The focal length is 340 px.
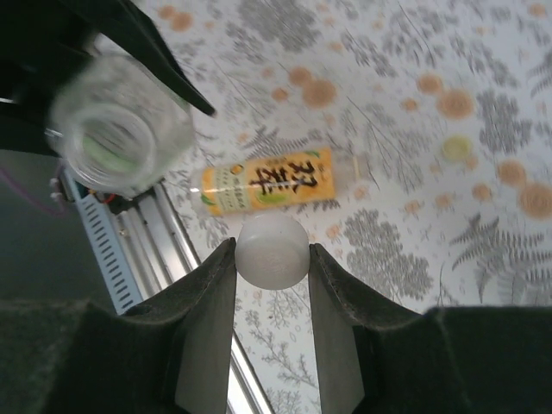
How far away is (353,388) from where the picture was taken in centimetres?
6.7

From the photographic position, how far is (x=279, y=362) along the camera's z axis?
388 mm

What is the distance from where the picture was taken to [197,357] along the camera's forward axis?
0.237 feet

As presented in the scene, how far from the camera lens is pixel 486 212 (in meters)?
0.379

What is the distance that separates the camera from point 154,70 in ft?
0.613

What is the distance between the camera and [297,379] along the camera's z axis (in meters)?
0.378

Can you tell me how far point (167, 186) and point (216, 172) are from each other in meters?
0.119

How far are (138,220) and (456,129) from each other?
438 mm

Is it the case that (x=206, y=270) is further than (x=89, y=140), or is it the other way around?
(x=89, y=140)

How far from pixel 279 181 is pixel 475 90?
27.2 centimetres

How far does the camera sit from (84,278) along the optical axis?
1.566ft

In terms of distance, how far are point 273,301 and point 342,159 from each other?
0.648 ft

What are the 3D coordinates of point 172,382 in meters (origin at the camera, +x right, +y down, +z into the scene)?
(-0.019, 0.032, 0.062)

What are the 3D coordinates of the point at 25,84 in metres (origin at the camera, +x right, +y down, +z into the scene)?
(-0.139, -0.067, 0.185)

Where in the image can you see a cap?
(272,247)

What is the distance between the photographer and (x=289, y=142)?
0.458 meters

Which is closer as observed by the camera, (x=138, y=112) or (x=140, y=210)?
(x=138, y=112)

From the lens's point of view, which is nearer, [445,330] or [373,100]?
[445,330]
